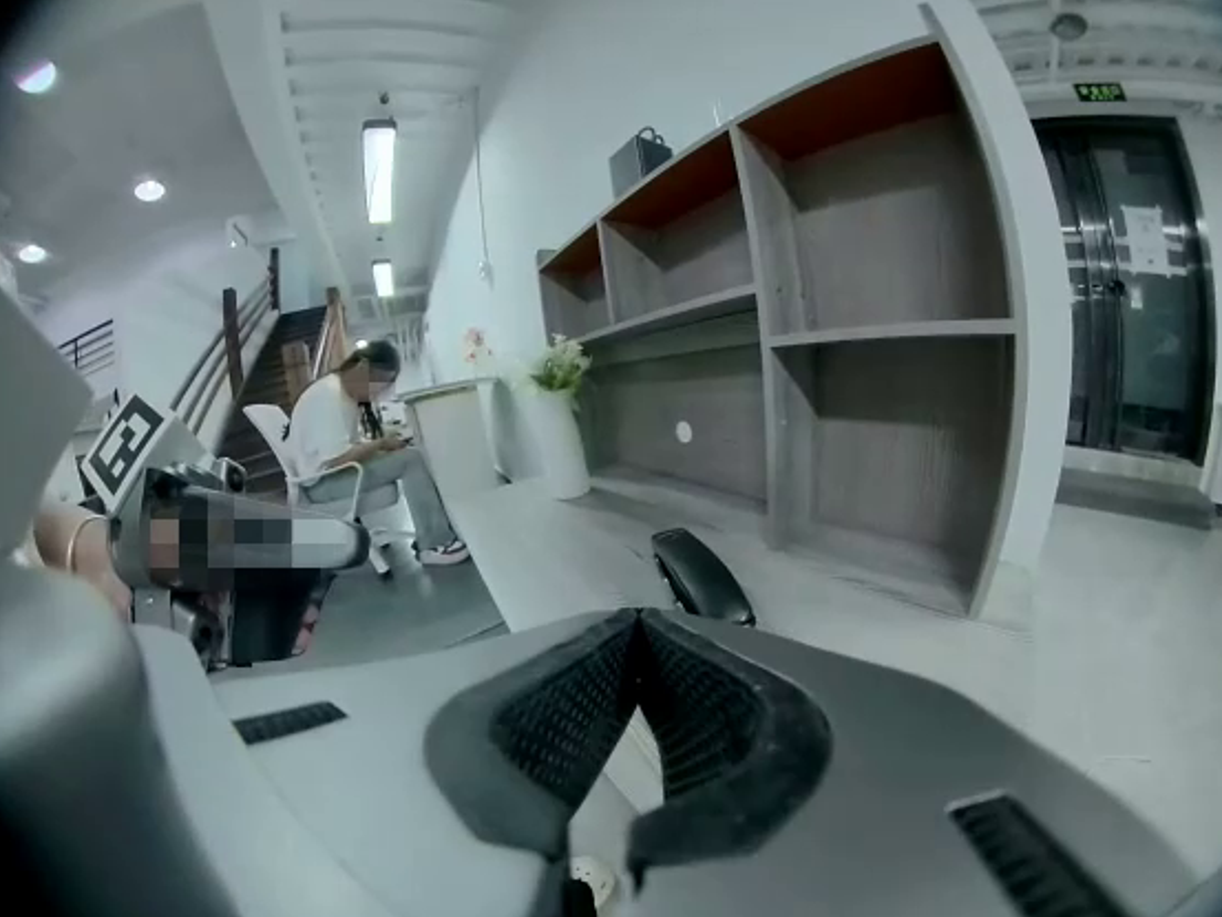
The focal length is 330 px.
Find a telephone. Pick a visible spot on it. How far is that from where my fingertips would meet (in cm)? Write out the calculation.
Where the fingertips would meet: pixel (625, 606), depth ≈ 10.7 cm
Telephone: pixel (701, 575), depth ≈ 29.7 cm
Forward = object depth - fingertip depth = 29.7 - 10.7 = 19.0 cm
Right of the fingertips ≈ 5.8 cm
Down from the fingertips ≈ 6.5 cm
Distance = √(forward² + right² + down²) = √(19.0² + 5.8² + 6.5²) = 20.9 cm
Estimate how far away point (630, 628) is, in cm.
9.8
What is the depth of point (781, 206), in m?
0.356
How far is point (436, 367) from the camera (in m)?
3.058
